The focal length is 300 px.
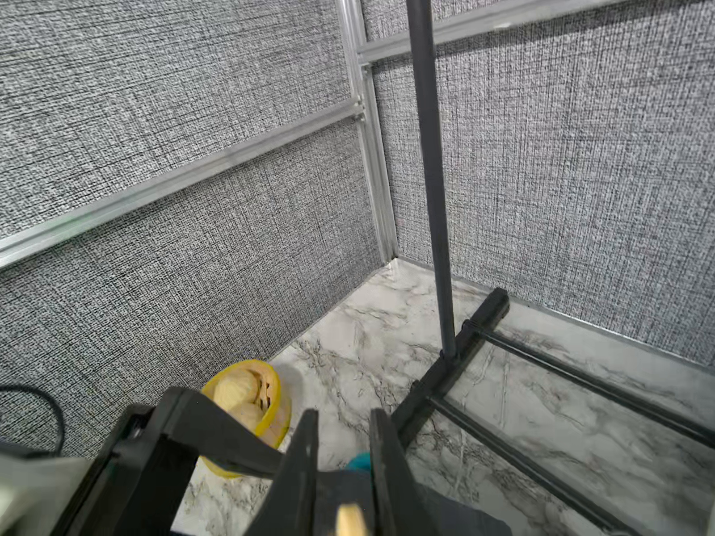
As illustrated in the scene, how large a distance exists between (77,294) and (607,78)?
82.1cm

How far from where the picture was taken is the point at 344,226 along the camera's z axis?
780mm

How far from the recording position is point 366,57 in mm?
629

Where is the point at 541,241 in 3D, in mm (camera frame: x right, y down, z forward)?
(350, -48, 585)

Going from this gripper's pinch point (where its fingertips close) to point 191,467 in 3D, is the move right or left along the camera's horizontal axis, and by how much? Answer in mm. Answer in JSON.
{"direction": "left", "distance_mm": 78}

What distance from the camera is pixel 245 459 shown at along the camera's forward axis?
14.0 cm

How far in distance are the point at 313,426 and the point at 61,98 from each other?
543 millimetres

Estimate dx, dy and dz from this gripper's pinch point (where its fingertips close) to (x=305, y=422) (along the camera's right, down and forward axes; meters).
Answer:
(-0.012, -0.007, -0.010)

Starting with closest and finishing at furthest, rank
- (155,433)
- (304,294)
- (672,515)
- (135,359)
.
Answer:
(155,433) < (672,515) < (135,359) < (304,294)

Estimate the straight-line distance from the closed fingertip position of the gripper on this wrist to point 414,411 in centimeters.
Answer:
41.1

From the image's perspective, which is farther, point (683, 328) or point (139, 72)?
point (683, 328)

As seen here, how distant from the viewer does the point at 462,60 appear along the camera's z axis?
1.745 feet

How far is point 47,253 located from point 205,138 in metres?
0.281

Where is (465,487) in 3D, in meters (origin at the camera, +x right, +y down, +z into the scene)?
(0.143, 0.271, 0.410)

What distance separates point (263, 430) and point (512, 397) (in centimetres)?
39.7

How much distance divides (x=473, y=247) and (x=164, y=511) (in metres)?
0.687

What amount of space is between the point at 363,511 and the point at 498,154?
61.6cm

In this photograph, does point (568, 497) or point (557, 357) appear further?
point (557, 357)

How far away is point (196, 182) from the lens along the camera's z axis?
521 millimetres

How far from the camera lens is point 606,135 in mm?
443

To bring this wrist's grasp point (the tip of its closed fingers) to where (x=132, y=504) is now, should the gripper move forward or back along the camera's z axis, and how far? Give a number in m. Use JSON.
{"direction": "forward", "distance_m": 0.023}

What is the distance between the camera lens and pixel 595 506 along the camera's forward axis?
362 millimetres

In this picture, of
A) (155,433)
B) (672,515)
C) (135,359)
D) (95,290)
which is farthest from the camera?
(135,359)

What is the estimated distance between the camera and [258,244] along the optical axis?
0.630 metres

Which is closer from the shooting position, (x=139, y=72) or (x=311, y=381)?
(x=139, y=72)

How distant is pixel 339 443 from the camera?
489mm

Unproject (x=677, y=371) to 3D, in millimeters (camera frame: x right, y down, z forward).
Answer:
(476, 144, 471)
